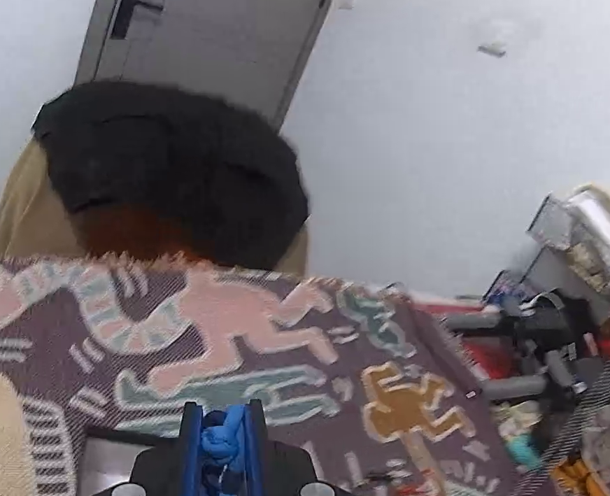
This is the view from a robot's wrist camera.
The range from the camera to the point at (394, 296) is 27.5 in.
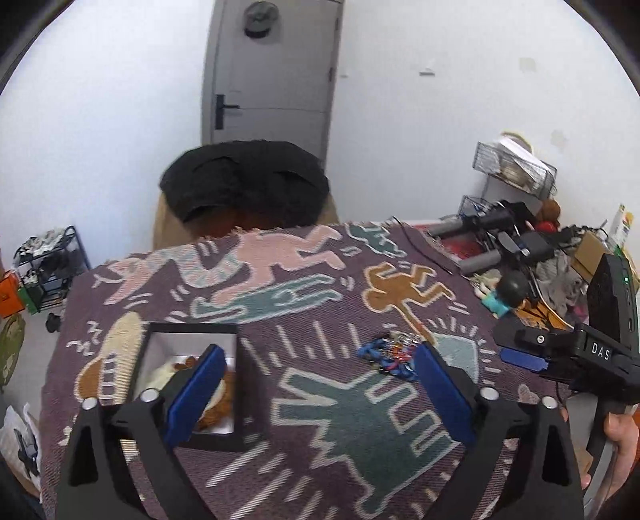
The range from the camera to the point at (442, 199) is 36.5 in.
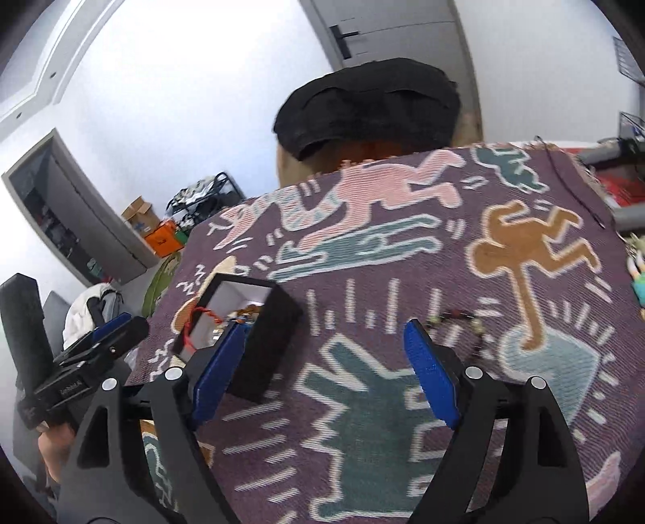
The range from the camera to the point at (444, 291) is 8.7 in.
